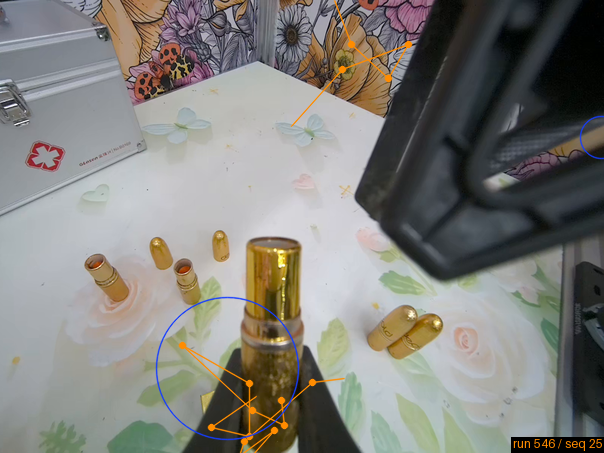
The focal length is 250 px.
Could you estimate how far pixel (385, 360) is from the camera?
27.0 centimeters
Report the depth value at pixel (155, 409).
20.7 centimeters
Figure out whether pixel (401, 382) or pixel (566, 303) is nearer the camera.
Pixel (401, 382)
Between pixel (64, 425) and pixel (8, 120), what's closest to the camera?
Pixel (64, 425)
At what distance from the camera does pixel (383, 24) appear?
54.5 centimeters
